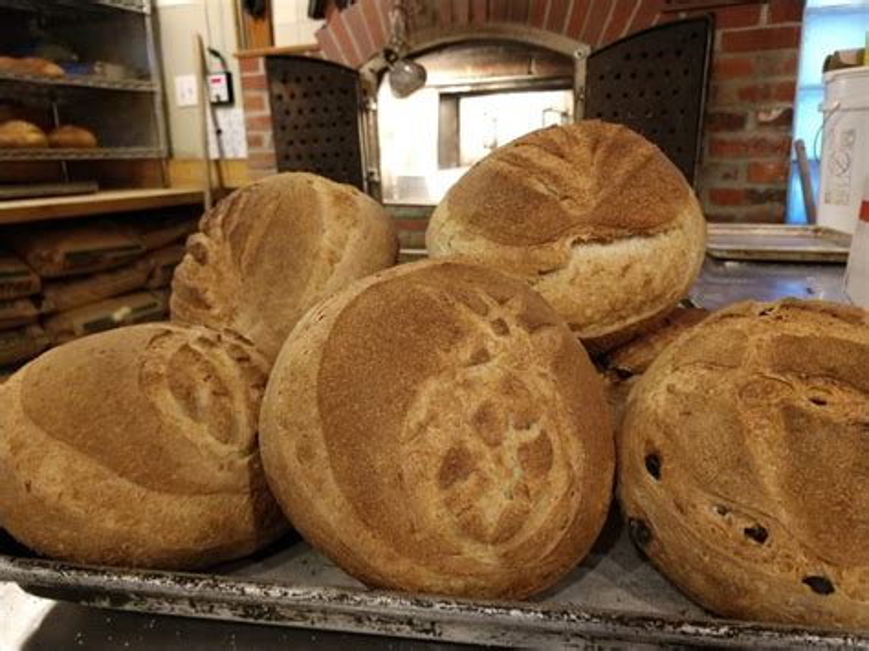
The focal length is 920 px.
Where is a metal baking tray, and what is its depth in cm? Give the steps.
Location: (776, 242)
Opposite edges: (706, 241), (849, 246)
Size in the image = √((849 - 706)² + (246 - 241)²) = 143 px
Physical size ≈ 33.0 cm
Depth = focal length · physical size / size in the image = 920 · 33.0 / 143 = 212.3 cm
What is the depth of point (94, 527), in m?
1.252
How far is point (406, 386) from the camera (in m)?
1.236
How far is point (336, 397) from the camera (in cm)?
124.0
